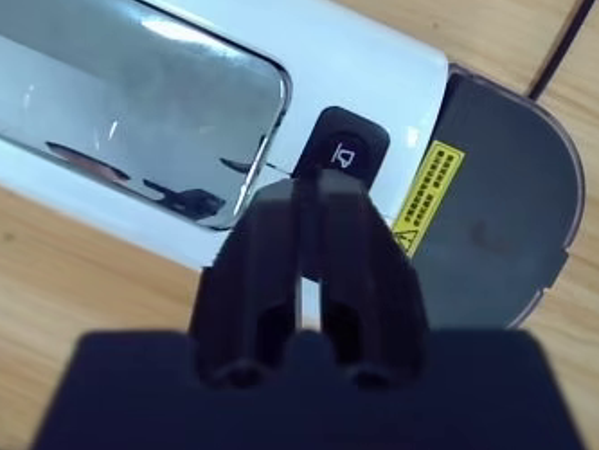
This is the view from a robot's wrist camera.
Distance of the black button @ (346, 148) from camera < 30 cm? yes
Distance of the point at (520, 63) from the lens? 33.9 cm
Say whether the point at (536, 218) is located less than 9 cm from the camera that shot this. no
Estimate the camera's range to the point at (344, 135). 14.0 cm
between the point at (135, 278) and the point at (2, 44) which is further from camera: the point at (135, 278)
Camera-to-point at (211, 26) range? 14.3 cm
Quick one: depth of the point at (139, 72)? 14.1 cm
